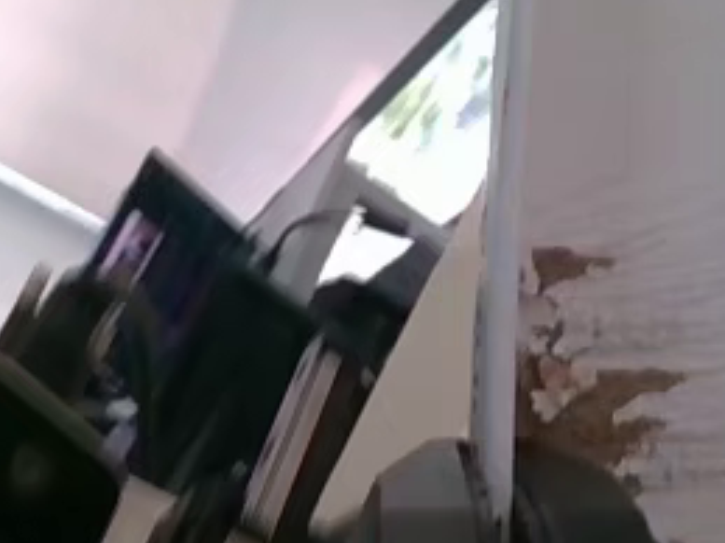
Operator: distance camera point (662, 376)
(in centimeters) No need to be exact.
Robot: 12 cm
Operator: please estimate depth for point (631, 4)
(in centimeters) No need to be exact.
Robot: 13 cm
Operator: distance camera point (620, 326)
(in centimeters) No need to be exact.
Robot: 12 cm
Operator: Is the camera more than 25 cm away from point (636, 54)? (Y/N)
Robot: N
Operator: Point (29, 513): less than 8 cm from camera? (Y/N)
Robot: N
